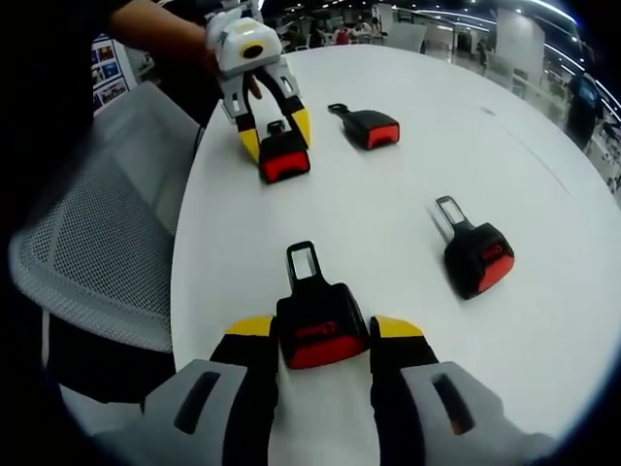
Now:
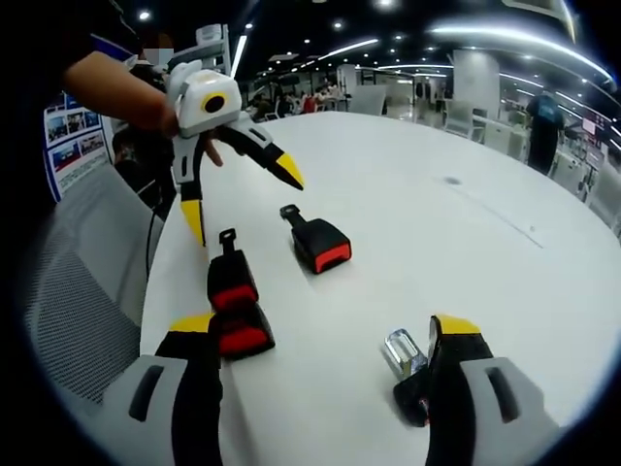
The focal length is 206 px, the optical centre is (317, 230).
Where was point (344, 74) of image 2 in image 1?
[380, 12]
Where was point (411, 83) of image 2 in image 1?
[452, 30]
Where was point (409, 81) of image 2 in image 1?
[450, 28]
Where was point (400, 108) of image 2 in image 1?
[438, 52]
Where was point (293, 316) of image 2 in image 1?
[346, 178]
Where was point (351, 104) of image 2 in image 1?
[387, 41]
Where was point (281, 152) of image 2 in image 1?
moved
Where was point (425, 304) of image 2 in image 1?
[466, 186]
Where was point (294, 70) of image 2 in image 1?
[325, 6]
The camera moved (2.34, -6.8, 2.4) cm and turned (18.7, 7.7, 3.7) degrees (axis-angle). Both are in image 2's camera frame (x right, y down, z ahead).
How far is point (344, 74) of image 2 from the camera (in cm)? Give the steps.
Match in image 1: (380, 12)
Lens distortion: too large to triangulate
Depth by eye ≈ 463.6 cm
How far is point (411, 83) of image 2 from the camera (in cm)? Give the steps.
Match in image 1: (452, 30)
Lens distortion: too large to triangulate
Depth by eye ≈ 408.4 cm
